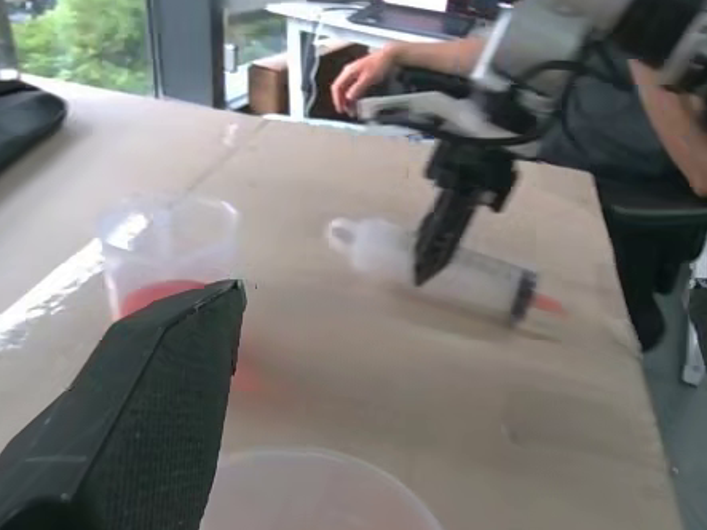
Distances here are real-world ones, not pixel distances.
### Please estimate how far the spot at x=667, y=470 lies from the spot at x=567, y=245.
9.2 in.

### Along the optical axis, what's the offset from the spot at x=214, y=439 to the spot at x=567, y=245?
17.0 in.

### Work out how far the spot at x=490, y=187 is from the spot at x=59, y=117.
17.6 in.

